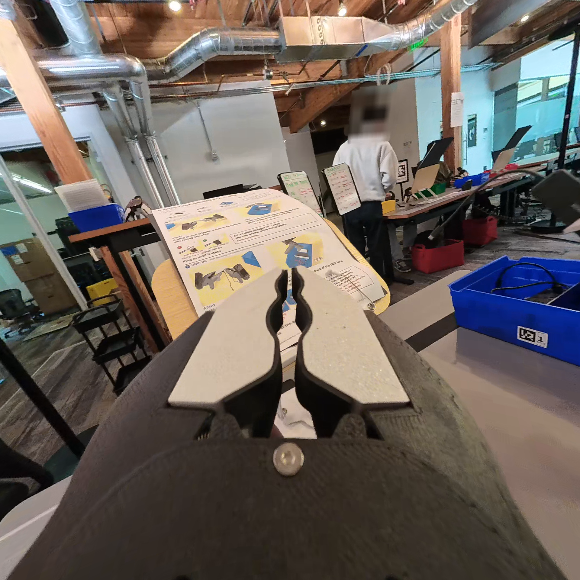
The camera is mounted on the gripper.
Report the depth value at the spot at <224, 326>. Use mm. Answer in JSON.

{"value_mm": 87}

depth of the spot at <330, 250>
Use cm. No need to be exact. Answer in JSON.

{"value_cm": 44}

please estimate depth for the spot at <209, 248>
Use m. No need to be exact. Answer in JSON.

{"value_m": 0.40}

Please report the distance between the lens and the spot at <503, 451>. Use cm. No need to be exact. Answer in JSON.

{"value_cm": 31}

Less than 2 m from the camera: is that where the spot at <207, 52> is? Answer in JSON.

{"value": false}

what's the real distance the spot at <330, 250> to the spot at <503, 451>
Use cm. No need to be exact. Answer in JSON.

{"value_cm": 36}

